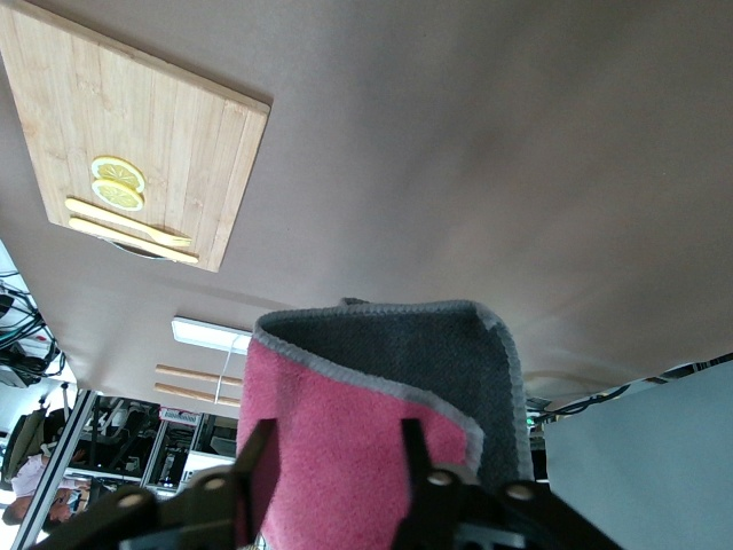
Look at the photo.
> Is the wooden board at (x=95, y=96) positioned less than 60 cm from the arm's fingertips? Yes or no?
yes
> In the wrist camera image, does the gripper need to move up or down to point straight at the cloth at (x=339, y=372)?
up
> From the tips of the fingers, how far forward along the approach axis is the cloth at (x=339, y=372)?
1.0 cm
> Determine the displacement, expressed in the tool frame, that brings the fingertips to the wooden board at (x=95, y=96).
left 25.5 cm, up 20.4 cm, forward 29.5 cm
